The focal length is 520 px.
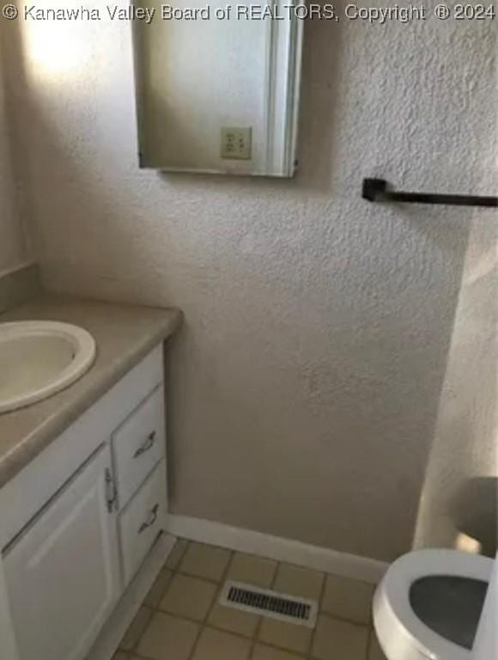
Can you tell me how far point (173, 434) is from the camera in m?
1.65

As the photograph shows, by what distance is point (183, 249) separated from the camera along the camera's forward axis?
1417 mm

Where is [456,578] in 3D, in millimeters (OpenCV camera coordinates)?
(454, 544, 1142)

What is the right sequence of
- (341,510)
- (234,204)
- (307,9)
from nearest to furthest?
1. (307,9)
2. (234,204)
3. (341,510)

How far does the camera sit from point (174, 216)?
139cm

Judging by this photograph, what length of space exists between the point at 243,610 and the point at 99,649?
407 millimetres

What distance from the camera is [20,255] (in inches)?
58.9

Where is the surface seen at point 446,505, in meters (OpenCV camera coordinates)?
(0.55, 0.49, 1.46)

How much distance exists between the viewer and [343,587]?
63.4 inches

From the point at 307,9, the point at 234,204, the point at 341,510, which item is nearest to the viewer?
the point at 307,9

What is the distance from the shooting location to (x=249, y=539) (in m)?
1.71

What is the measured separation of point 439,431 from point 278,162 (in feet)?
2.69

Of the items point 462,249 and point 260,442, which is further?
point 260,442

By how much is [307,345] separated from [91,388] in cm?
61

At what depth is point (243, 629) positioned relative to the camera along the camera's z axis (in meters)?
1.47

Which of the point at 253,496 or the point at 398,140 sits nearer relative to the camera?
the point at 398,140

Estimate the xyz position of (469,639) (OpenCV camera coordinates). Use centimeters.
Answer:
(49, 69, 116)

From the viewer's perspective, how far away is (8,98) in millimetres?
1393

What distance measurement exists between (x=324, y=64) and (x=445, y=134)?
1.02ft

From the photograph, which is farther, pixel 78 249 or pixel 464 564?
pixel 78 249

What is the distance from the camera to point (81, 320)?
1394 mm

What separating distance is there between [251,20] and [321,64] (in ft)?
0.60

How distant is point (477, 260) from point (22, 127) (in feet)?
4.03
